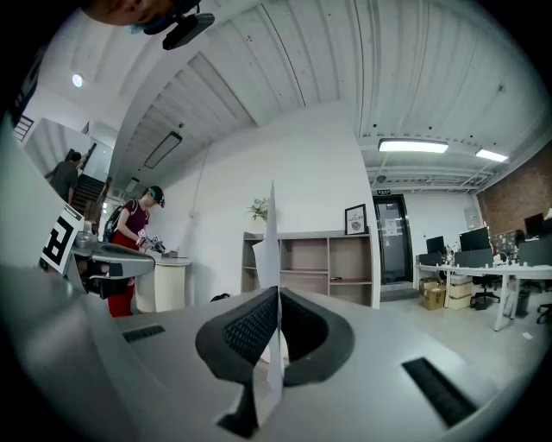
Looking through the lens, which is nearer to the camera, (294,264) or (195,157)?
(294,264)

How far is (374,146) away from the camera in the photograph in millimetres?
1734

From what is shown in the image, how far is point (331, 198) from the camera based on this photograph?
98.1cm

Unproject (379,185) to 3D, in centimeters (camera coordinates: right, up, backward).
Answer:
(290.1, 108.8, -316.2)

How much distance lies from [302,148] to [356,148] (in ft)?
1.729

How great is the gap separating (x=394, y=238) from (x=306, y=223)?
338.0 centimetres

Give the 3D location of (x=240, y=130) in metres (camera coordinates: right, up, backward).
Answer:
(-0.598, 1.409, -1.711)

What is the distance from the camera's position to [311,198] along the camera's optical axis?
1039mm

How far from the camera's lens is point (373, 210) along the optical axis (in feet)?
2.760

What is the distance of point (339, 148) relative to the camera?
1.064 meters

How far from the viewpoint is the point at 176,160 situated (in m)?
2.181

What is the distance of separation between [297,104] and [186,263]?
233.8cm

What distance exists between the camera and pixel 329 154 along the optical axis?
1.080 m

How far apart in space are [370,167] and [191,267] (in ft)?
12.357

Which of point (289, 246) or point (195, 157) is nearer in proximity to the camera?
point (289, 246)

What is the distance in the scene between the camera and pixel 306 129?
1261mm

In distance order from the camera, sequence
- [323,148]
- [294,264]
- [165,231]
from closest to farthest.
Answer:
[294,264]
[323,148]
[165,231]
